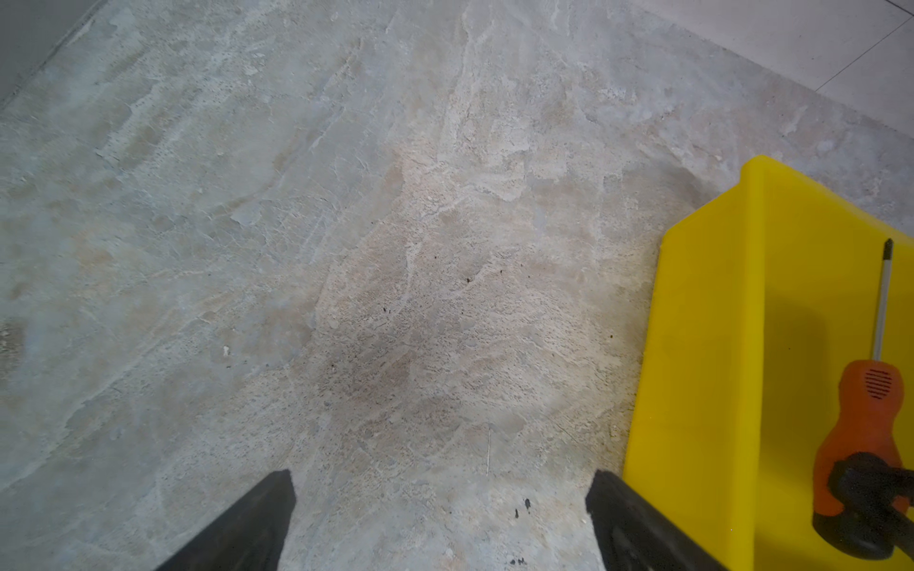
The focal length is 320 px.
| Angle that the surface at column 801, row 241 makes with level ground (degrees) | 79 degrees |
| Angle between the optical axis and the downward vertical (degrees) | 24 degrees |
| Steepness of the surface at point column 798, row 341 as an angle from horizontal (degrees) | 1 degree |
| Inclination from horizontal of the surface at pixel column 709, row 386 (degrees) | 87 degrees |
